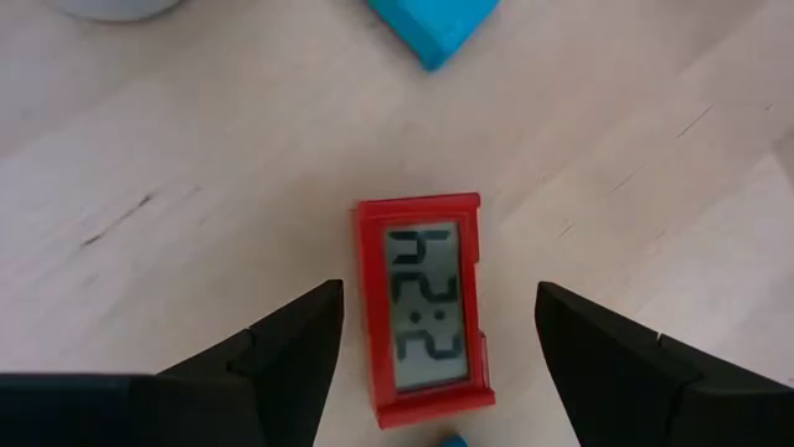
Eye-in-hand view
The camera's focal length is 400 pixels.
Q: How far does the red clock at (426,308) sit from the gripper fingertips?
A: 0.7 centimeters
